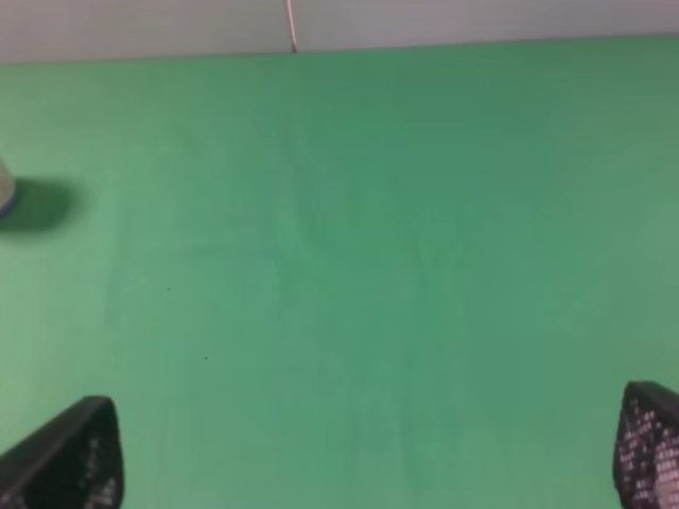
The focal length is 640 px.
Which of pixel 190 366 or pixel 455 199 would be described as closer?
pixel 190 366

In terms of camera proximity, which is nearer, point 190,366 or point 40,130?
point 190,366

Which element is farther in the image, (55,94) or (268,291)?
(55,94)

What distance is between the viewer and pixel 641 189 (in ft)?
1.650

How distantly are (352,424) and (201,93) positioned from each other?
377 millimetres

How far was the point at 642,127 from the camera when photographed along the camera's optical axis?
55.0 centimetres

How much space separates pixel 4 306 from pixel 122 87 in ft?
0.875

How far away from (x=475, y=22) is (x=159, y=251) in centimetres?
37.4

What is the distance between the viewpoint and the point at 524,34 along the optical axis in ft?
2.092

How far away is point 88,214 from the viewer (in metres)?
0.524

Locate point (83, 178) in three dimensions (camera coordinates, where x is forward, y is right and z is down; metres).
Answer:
(0.553, -0.219, -0.065)

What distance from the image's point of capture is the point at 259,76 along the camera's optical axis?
0.637 meters

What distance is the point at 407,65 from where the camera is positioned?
0.634m

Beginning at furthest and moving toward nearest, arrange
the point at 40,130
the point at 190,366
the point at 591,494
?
the point at 40,130 → the point at 190,366 → the point at 591,494

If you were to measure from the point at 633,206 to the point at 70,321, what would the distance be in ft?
1.375

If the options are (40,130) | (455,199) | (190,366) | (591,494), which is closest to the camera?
(591,494)

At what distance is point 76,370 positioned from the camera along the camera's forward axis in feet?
1.402

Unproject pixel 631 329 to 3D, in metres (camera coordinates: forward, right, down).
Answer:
(0.420, 0.187, 0.048)

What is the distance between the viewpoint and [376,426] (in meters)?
0.387

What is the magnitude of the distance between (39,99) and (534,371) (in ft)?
1.712

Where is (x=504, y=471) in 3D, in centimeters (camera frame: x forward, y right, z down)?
(36.5, 9.1, 12.1)

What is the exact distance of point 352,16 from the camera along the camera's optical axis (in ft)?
2.055

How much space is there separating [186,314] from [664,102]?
0.444m
